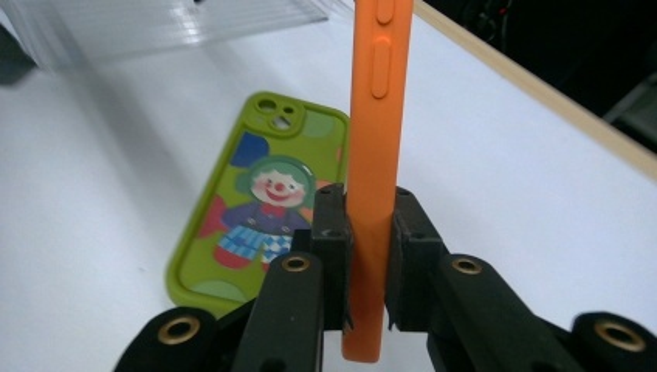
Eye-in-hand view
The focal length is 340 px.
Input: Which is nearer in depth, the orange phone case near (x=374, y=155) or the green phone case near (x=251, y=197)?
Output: The orange phone case sits closer.
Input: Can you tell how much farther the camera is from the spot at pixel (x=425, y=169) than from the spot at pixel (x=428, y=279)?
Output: Something like 16.8 centimeters.
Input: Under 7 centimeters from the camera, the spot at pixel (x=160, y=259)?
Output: no
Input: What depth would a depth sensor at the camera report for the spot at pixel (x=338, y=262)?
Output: It's about 7.3 centimeters away.
